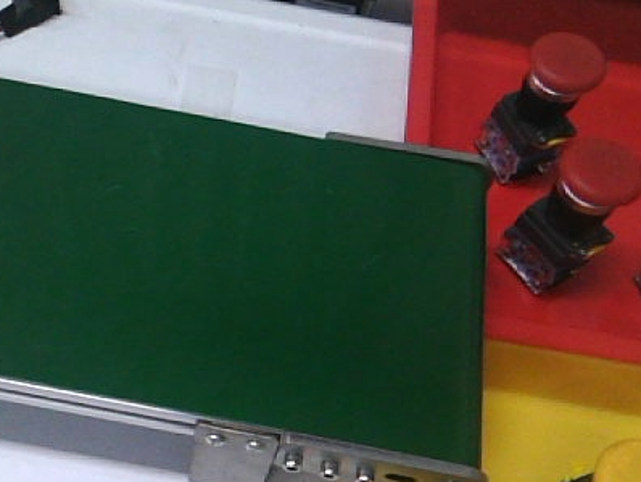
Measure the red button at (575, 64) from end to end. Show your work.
Actual size ≈ 3.6 cm
Edge pixels: (532, 64), (606, 64)
Apparent size = 606 - 532 = 74 px
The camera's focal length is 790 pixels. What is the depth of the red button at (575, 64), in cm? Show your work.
Distance from the camera = focal length · actual size / apparent size = 790 · 3.6 / 74 = 38.4 cm
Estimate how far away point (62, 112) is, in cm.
36.9
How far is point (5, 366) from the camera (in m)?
0.31
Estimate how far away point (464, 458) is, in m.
0.30
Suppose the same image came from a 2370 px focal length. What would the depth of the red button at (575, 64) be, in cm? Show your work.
Distance from the camera = focal length · actual size / apparent size = 2370 · 3.6 / 74 = 115.3 cm
